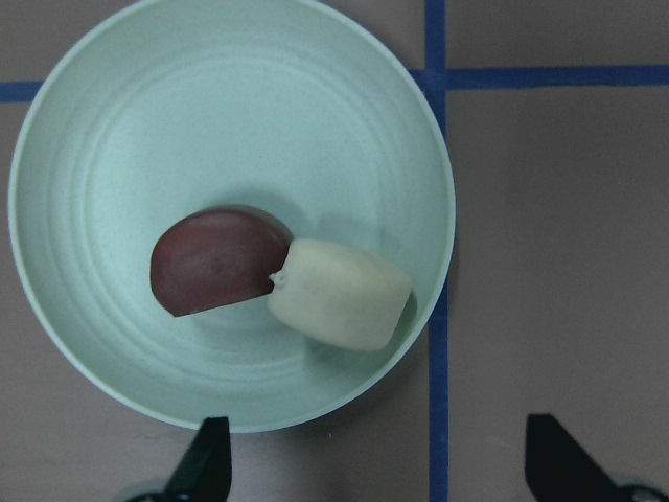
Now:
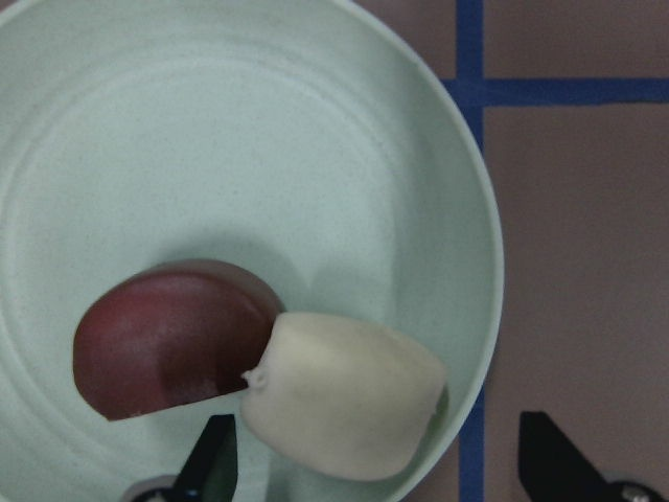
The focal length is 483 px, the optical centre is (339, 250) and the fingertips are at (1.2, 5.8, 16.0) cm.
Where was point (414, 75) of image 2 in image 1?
[390, 67]
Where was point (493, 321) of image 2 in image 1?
[447, 247]
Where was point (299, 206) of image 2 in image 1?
[307, 167]
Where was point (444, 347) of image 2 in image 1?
[414, 270]
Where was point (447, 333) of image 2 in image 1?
[416, 259]
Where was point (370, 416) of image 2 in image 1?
[355, 302]
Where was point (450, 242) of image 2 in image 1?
[418, 191]
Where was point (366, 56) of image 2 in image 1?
[356, 54]
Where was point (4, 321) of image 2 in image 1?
[90, 254]
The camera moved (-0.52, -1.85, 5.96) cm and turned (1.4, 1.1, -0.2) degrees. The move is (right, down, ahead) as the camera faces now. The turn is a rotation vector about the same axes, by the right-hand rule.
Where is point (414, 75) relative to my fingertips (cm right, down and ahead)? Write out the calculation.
In image 1: (390, 67)
Lens distortion: small
Without the rotation = (390, 67) rotated by (-1.4, -1.1, 0.2) degrees = (381, 81)
Shift in x = 381 - 414 = -33 px
Pixels from centre = 381 - 339 = 42 px
Depth = (focal length · move right - pixels from centre · move ahead) / shift = (483 · (-0.52) - 42 · 5.96) / (-33) = (-251.16 - 250.32) / (-33) = -501.48 / (-33) = 15.2 cm
Right of the camera = (x - centre x) · depth / focal length = (414 - 339) · 15.2 / 483 = 2.4 cm
Down from the camera = (y - centre y) · depth / focal length = (75 - 250) · 15.2 / 483 = -5.5 cm
From the fingertips = (right, down, depth) - fingertips = (2.4, -5.5, 15.2) - (1.2, 5.8, 16.0) = (1.2, -11.3, -0.8) cm
Between the fingers? no
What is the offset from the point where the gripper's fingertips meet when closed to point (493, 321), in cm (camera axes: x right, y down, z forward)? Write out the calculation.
In image 1: (447, 247)
Lens distortion: small
Without the rotation = (447, 247) rotated by (-1.4, -1.1, 0.2) degrees = (437, 259)
Shift in y = 259 - 321 = -62 px
Pixels from centre = 259 - 250 = 9 px
Depth = (focal length · move down - pixels from centre · move ahead) / shift = (483 · (-1.85) - 9 · 5.96) / (-62) = (-893.55 - 53.64) / (-62) = -947.19 / (-62) = 15.3 cm
Right of the camera = (x - centre x) · depth / focal length = (493 - 339) · 15.3 / 483 = 4.9 cm
Down from the camera = (y - centre y) · depth / focal length = (321 - 250) · 15.3 / 483 = 2.2 cm
From the fingertips = (right, down, depth) - fingertips = (4.9, 2.2, 15.3) - (1.2, 5.8, 16.0) = (3.7, -3.6, -0.7) cm
Between the fingers? no
